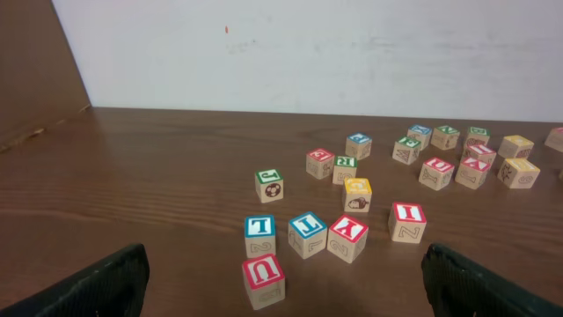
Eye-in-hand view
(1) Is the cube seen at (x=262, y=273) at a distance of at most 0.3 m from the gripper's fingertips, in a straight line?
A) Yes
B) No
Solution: A
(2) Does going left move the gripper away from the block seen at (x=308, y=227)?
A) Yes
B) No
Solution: A
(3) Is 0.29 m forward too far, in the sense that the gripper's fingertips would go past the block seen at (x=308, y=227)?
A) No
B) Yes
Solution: B
